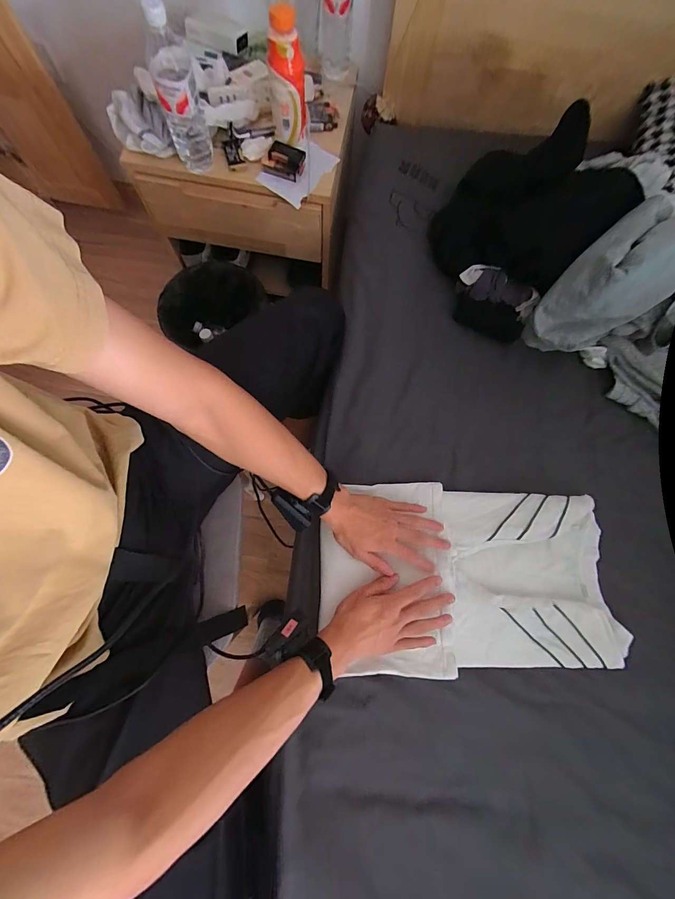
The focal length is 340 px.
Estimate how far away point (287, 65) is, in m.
0.599
